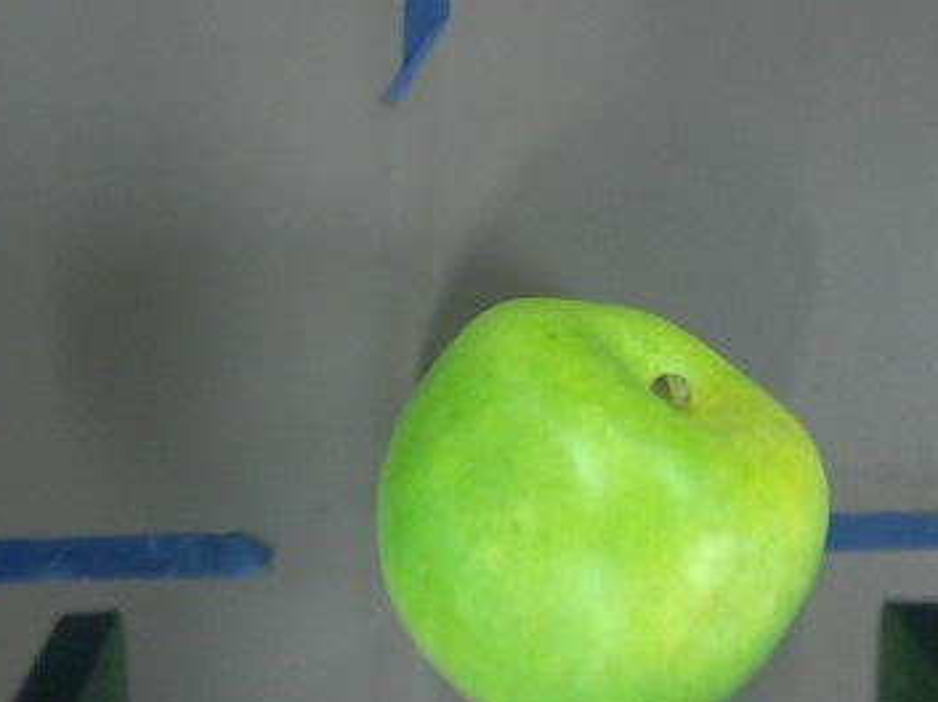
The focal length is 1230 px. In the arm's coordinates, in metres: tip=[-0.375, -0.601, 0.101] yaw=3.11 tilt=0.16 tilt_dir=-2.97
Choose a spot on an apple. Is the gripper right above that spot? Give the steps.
Apple: pixel (607, 506)
Spot straight below the gripper: (420, 496)
Error right in the image ≈ 0.028 m
Error up in the image ≈ 0.002 m
Image right, in the arm's axes = (cos(yaw), sin(yaw)) = (cos(3.11), sin(3.11)) = (-1.000, 0.032)
Image up, in the arm's axes = (-sin(yaw), cos(yaw)) = (-0.032, -1.000)
Move = error right · image right + error up · image up = 0.028 · (-1.000, 0.032) + 0.002 · (-0.032, -1.000) = (-0.028, -0.001) m
Goal = tip + move = (-0.375, -0.601) + (-0.028, -0.001) = (-0.403, -0.602) m
Distance to move = √((-0.028)² + (-0.001)²) = 0.028 m
Lined up (within 0.02 m)? 0.028 ≥ 0.02, so no
